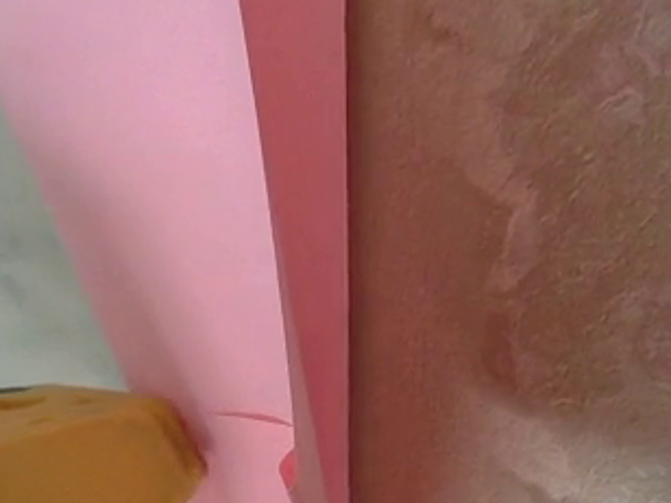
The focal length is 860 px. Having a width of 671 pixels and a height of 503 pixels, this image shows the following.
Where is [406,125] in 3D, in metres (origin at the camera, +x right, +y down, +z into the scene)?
(0.011, -0.019, 0.130)

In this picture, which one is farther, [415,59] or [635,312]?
[415,59]

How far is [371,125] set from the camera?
137mm

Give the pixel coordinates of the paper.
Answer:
[181, 151]

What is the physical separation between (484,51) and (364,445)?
6.9 cm

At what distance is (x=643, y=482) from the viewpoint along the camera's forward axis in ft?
0.337

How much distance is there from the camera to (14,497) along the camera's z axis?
4.13 inches

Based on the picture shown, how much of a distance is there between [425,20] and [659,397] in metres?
0.061

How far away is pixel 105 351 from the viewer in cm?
23.6

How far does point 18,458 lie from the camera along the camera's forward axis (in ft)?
0.350

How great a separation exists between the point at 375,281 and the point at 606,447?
0.156ft

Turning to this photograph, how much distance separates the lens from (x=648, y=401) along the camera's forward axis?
0.101 m

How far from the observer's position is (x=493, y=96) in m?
0.117

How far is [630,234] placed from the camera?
0.333 ft

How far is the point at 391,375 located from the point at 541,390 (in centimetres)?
3.1

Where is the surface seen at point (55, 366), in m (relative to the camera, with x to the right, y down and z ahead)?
(-0.089, 0.037, 0.271)

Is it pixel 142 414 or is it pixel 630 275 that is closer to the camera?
pixel 630 275
